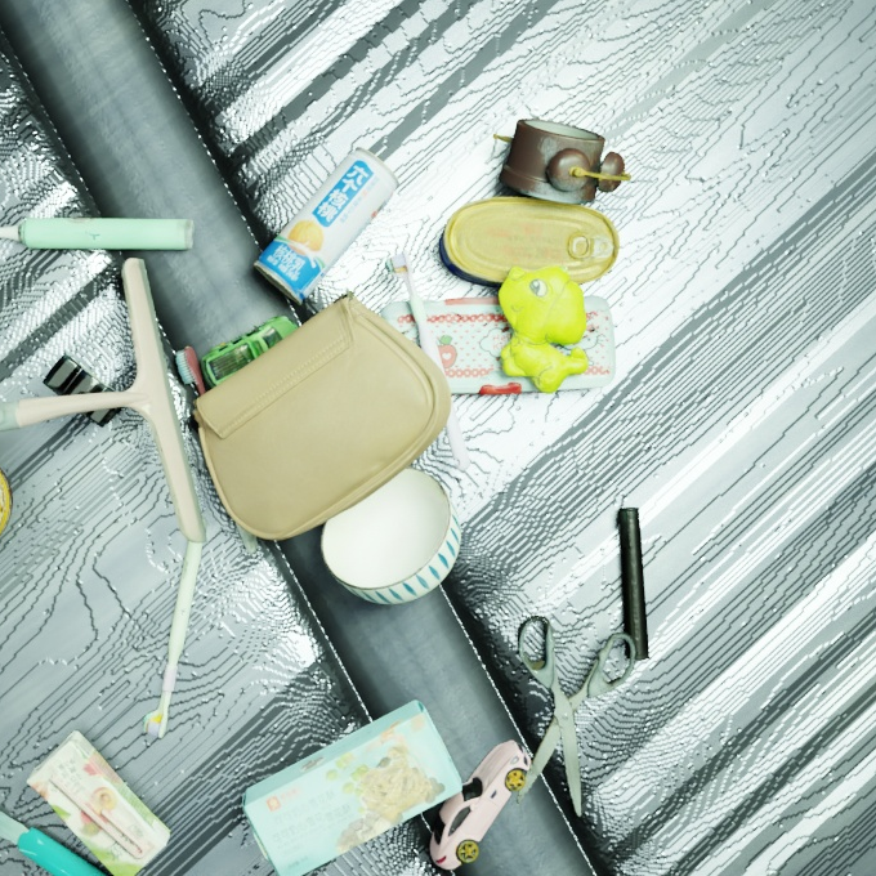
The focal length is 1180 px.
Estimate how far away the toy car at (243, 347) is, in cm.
101.1
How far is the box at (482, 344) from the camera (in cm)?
101.0
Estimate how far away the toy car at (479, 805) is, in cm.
100.0
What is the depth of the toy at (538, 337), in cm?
97.5
